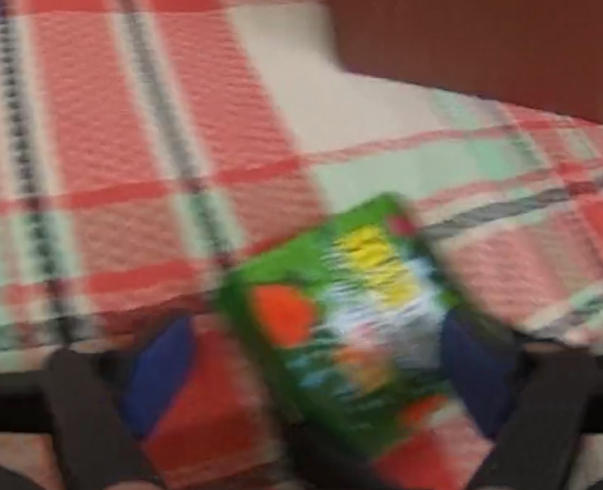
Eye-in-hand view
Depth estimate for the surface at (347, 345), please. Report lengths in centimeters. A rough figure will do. 15 cm
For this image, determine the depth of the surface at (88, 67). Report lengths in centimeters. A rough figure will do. 20 cm
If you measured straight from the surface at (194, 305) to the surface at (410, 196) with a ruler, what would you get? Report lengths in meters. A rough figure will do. 0.09 m
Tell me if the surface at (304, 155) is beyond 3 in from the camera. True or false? True
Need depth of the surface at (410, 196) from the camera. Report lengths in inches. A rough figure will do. 9 in
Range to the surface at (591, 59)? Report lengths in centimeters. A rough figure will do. 25 cm
